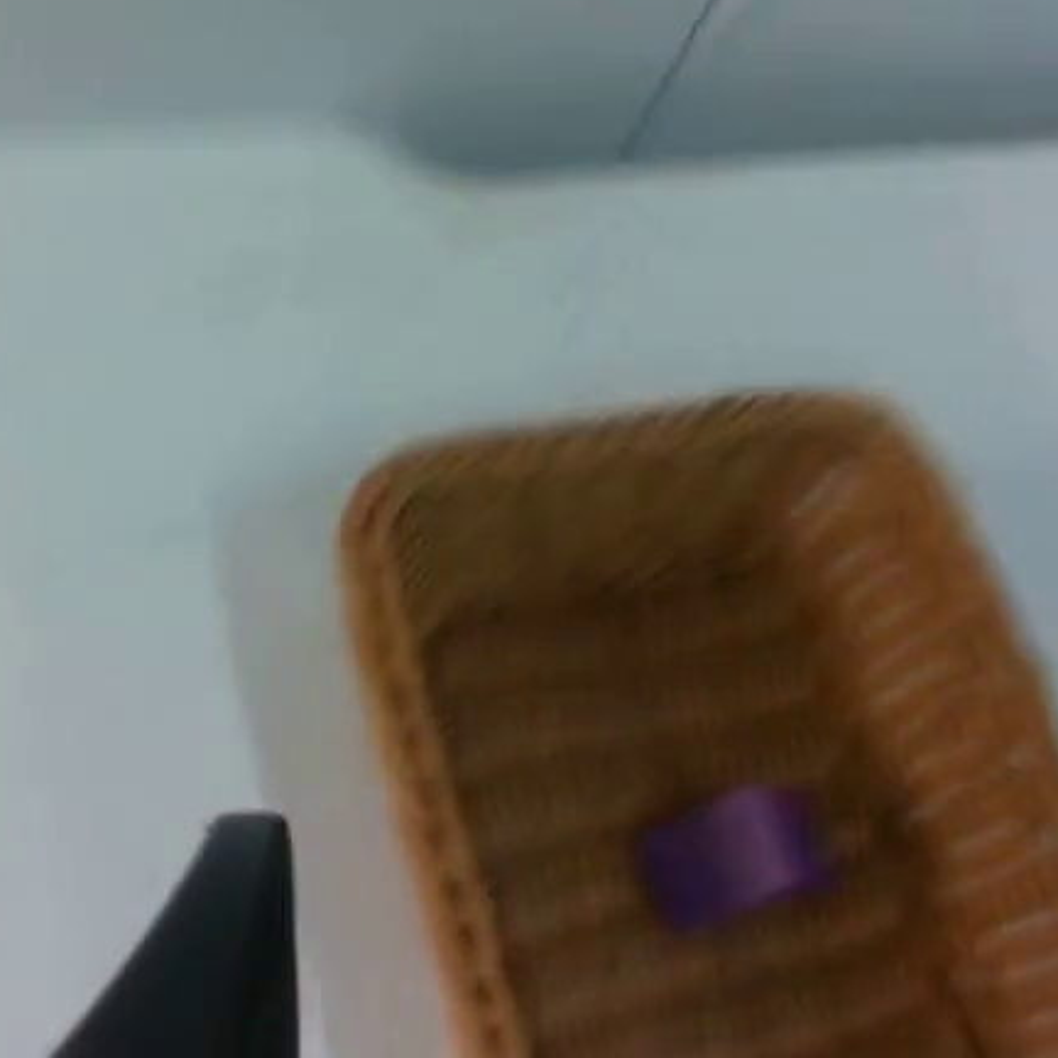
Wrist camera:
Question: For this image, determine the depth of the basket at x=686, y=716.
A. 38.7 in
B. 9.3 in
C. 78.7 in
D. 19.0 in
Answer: D

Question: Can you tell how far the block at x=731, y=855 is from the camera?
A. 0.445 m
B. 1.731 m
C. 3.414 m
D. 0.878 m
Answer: A

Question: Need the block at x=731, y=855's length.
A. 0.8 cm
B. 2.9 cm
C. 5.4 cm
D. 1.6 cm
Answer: C

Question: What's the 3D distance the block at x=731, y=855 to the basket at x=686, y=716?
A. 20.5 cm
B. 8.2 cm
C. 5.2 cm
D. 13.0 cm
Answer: C

